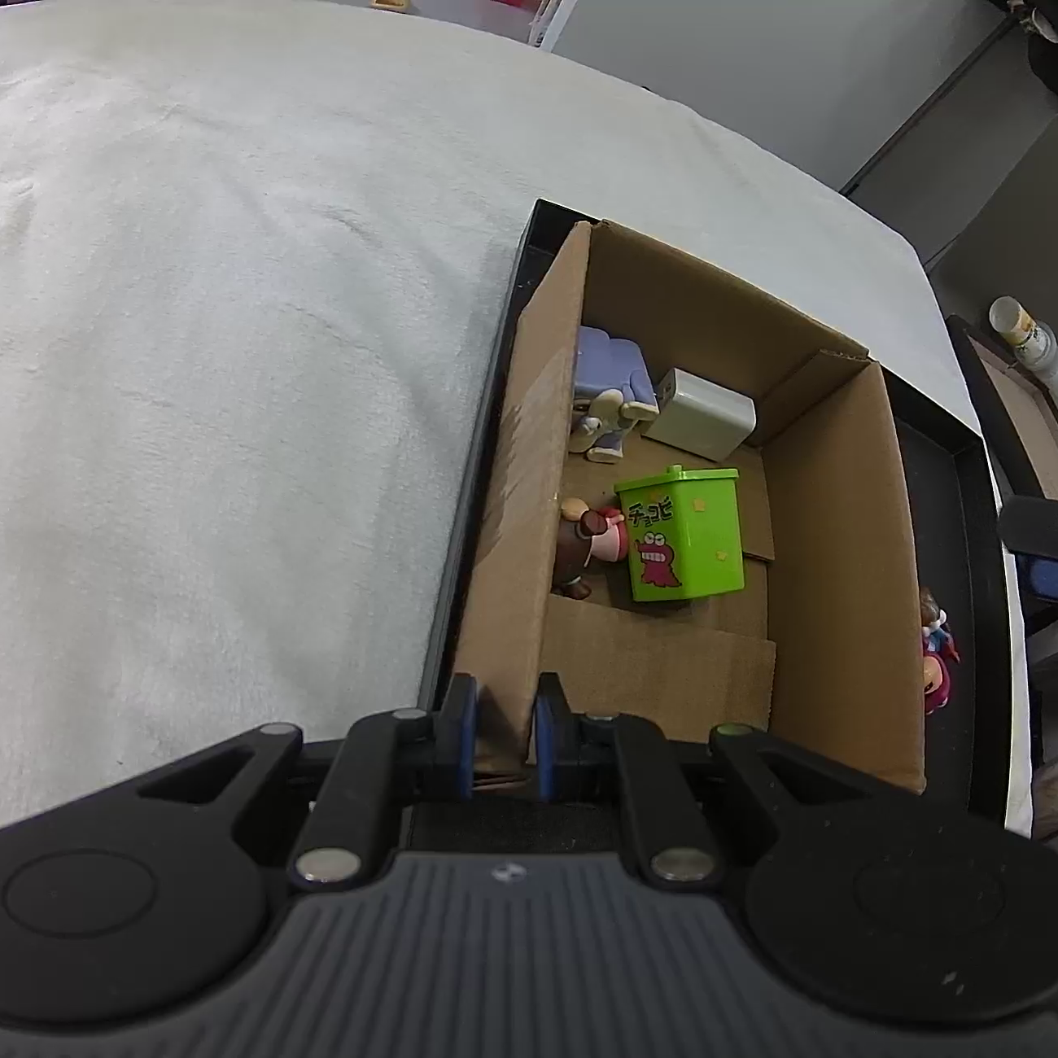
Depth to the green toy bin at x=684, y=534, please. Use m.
Its depth is about 0.219 meters.

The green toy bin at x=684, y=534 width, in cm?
Looks like 4.4 centimeters.

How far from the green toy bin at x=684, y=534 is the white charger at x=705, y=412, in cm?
Around 7.6 centimeters.

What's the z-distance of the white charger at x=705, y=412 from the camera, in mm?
Close to 263 millimeters.

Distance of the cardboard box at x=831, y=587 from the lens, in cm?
Around 23.7 centimeters.

